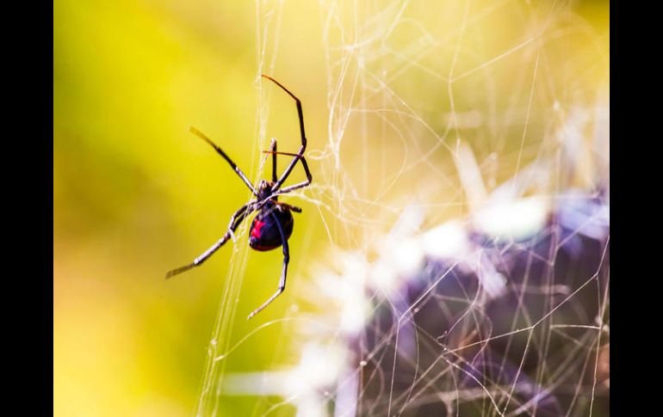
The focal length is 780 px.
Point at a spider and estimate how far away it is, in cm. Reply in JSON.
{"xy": [264, 205], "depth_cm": 11.9}
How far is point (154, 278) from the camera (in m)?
0.118
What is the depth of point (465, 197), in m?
0.150
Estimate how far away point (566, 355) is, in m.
0.154
